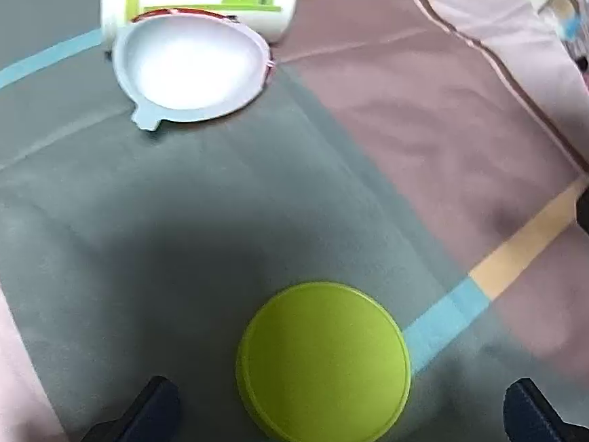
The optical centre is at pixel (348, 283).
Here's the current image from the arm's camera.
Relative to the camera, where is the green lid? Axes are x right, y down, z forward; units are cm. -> -0.4, 2.9, 12.4
